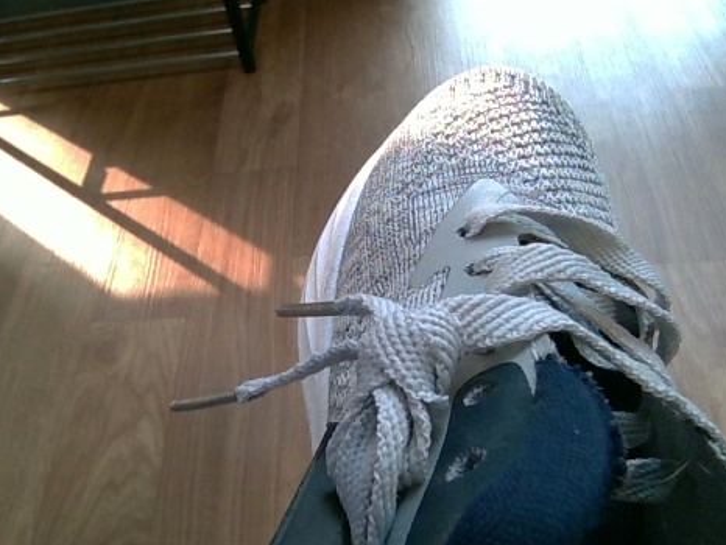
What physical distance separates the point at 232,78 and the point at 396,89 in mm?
245

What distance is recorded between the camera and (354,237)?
6.43 inches

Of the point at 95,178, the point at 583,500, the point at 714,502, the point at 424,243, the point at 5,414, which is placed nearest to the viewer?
the point at 583,500

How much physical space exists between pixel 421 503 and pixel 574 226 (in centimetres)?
7.8

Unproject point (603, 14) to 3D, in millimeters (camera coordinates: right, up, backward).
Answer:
(328, 352, -893)

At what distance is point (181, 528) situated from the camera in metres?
0.52

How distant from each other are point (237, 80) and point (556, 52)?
17.20 inches

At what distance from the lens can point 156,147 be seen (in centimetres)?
82.2

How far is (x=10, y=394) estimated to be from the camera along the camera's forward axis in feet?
2.02

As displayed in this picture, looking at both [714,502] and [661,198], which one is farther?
[661,198]

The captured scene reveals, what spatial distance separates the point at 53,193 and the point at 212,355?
1.182 feet

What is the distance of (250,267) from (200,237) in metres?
0.08

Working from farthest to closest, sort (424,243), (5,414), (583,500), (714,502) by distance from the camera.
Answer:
(5,414) → (424,243) → (714,502) → (583,500)

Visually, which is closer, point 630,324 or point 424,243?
point 630,324

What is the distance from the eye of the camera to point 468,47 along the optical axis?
87.5cm

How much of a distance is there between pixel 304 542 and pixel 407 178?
0.11 meters

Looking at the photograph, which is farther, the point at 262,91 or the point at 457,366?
the point at 262,91

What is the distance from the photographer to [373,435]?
0.07 meters

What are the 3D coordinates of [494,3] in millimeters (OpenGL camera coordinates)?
(190, 391, -939)

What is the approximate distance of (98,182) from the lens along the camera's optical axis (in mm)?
791

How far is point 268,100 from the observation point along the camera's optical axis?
85.4 centimetres

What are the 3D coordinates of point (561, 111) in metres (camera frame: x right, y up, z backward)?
(0.056, 0.045, -0.182)

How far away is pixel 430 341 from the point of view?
0.08 metres
